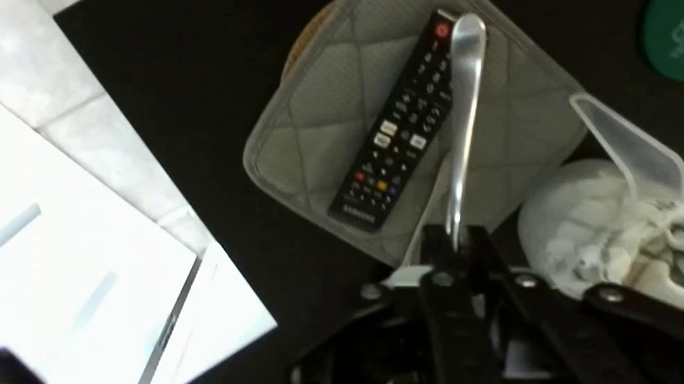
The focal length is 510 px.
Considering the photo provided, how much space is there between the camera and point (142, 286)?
42.08 inches

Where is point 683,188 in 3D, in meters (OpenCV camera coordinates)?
(0.202, -0.002, 0.296)

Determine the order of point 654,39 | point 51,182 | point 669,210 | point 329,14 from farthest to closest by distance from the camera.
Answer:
point 51,182
point 654,39
point 329,14
point 669,210

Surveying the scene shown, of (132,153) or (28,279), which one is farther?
(132,153)

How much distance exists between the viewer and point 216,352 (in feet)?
2.89

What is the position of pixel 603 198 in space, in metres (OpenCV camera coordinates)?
(0.177, 0.004, 0.341)

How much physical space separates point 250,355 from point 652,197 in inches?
11.40

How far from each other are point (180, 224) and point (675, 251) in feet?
3.65

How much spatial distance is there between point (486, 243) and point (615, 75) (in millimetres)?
305

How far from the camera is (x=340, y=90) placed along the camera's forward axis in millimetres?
368

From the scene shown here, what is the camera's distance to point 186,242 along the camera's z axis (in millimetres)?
1283

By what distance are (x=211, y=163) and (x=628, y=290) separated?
332 mm

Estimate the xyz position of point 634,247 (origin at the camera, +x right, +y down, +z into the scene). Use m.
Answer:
(0.176, 0.034, 0.301)

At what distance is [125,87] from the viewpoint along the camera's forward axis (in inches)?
14.90

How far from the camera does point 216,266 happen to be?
1207mm

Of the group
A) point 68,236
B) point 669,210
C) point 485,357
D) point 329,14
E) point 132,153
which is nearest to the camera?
point 485,357

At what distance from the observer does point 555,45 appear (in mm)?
376

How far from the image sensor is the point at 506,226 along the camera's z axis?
0.43 metres

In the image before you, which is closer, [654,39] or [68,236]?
[654,39]

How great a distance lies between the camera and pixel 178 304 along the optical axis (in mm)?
1099

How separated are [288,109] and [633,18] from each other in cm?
25.9

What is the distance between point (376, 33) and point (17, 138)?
1041mm

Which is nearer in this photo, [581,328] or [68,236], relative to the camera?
[581,328]
